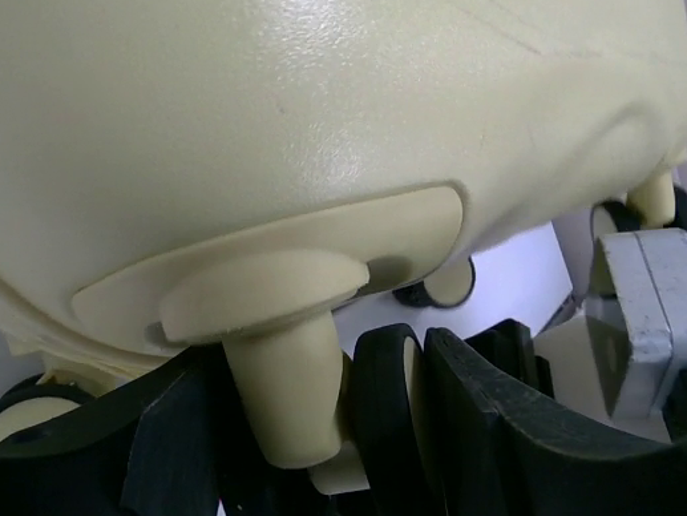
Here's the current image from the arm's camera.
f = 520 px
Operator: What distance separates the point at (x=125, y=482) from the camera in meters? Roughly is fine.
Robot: approx. 0.07 meters
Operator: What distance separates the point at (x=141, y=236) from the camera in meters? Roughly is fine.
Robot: approx. 0.09 meters
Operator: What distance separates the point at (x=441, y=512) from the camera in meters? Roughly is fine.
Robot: approx. 0.11 meters
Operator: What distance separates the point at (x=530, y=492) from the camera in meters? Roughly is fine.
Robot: approx. 0.06 meters
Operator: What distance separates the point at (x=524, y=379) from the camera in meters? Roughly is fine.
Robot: approx. 0.17 meters
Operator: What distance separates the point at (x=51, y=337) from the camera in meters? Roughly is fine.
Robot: approx. 0.12 meters
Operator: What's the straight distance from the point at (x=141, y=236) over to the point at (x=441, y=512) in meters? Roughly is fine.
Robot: approx. 0.09 meters
